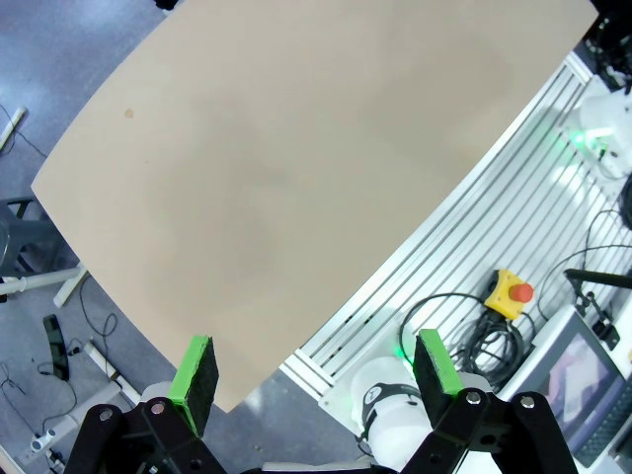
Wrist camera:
**Question:** Give me the depth of the spot at pixel x=385, y=235. No need to be exact.
**Answer:** 55cm

**Question:** Depth estimate for the spot at pixel x=462, y=21, please. No need to be exact.
**Answer:** 53cm

**Question:** The spot at pixel x=118, y=268 is less than 26cm from camera, true?
**Answer:** no

